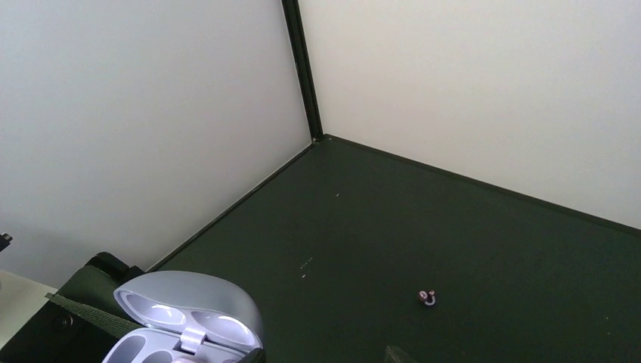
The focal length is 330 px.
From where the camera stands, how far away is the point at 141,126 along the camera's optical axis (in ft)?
2.077

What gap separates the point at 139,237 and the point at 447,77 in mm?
716

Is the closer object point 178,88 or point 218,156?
point 178,88

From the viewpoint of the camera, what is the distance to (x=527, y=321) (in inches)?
18.96

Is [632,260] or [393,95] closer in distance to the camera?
[632,260]

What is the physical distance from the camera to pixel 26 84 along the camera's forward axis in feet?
1.609

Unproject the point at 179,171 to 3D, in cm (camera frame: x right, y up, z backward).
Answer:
(-30.4, 2.5, -72.2)

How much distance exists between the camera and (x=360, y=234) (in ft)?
2.200

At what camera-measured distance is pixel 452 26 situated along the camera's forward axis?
577 millimetres

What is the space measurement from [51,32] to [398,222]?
677 mm

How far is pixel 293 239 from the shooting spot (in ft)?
2.265

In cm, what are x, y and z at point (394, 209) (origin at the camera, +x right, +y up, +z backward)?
(16.8, -5.9, -70.4)

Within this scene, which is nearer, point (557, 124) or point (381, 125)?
point (557, 124)

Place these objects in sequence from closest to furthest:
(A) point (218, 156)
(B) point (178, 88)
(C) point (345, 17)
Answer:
(B) point (178, 88) < (C) point (345, 17) < (A) point (218, 156)

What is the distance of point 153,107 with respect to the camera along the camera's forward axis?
63.8 centimetres

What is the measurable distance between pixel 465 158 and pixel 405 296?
348mm

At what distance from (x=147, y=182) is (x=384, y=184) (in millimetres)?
521

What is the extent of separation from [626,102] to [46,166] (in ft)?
2.991

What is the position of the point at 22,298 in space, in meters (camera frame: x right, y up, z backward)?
(-0.145, -0.057, -0.160)

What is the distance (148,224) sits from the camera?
0.705 m

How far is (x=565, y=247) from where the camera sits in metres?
0.563

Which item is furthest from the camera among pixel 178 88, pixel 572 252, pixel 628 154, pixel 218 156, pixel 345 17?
pixel 218 156

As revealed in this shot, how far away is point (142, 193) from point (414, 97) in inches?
24.17
